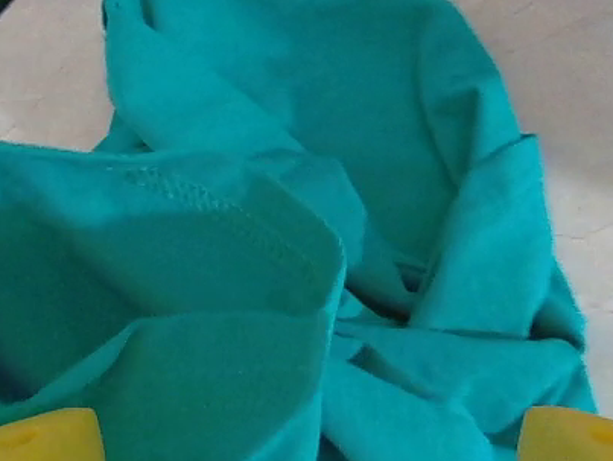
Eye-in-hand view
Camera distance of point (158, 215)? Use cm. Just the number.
13.6
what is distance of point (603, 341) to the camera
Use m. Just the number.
0.223
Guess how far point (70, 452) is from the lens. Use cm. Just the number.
8.4
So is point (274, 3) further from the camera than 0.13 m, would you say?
Yes
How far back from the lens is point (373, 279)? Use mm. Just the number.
216
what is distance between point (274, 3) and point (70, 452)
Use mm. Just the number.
254
